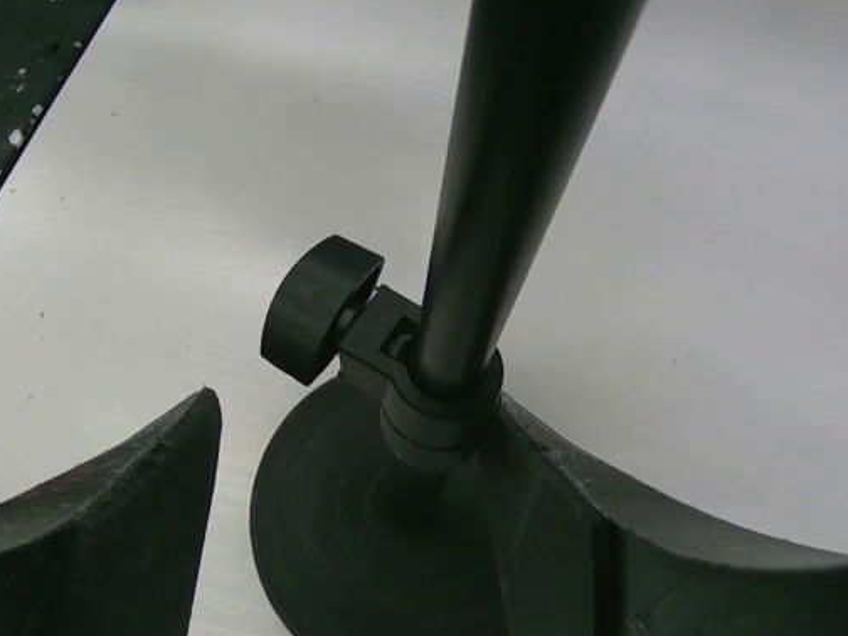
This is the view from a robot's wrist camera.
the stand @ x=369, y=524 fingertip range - 9.4 centimetres
